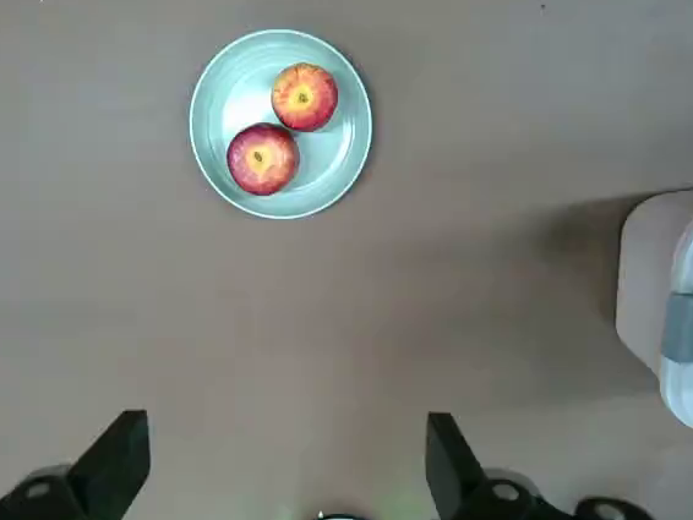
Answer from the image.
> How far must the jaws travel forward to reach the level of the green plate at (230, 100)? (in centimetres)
Approximately 39.7cm.
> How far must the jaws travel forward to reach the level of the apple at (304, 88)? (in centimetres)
Approximately 33.4cm.
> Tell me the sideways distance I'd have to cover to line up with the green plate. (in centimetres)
9.3cm left, approximately.
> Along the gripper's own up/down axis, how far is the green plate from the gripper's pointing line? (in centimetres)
18.6cm up in the wrist view.
